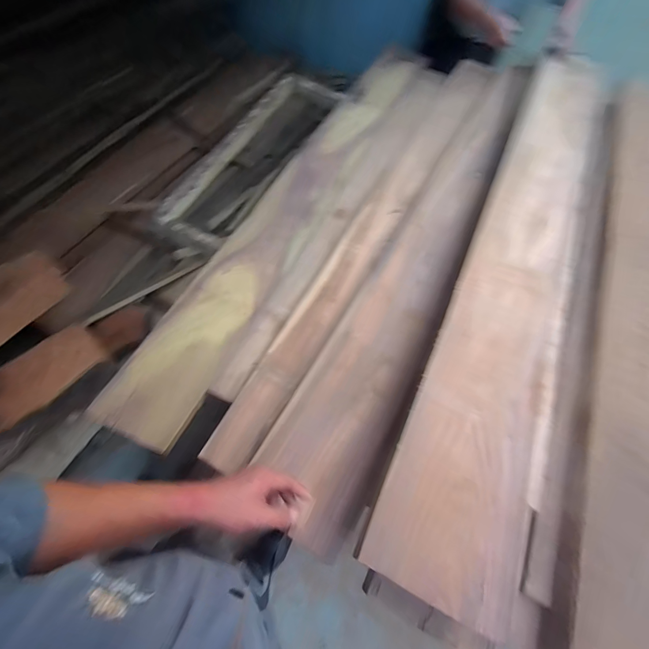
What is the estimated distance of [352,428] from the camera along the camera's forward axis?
0.717 meters

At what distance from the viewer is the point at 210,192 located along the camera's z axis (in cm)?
167.5

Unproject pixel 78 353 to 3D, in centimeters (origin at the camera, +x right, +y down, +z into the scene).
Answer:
(-81.7, 9.6, 110.2)

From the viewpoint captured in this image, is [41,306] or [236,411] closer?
[236,411]

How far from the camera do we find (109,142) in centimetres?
180.6

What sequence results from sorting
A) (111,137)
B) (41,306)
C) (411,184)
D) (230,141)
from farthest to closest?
(111,137) > (230,141) > (411,184) > (41,306)

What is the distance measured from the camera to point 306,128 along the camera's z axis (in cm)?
197.6

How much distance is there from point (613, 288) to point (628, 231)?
0.900 ft

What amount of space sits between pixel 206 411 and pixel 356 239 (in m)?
0.637

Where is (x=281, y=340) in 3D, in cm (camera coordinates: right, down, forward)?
(-11.1, 4.2, 85.6)

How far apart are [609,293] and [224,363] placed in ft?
3.225

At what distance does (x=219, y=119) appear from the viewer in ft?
6.210

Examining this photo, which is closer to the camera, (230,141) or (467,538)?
(467,538)

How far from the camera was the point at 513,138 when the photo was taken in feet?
3.373

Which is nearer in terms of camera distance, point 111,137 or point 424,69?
point 424,69

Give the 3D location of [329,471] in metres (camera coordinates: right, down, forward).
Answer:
(0.010, 0.302, 0.681)

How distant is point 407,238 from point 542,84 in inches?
33.68

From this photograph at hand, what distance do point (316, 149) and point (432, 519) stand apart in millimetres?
1211

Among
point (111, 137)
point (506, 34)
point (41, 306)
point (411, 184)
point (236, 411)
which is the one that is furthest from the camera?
point (111, 137)

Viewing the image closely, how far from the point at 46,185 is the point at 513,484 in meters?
2.124

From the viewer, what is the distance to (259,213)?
3.534 ft

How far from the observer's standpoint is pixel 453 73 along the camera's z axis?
1539 mm

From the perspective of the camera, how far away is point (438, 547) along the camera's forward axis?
0.535 metres
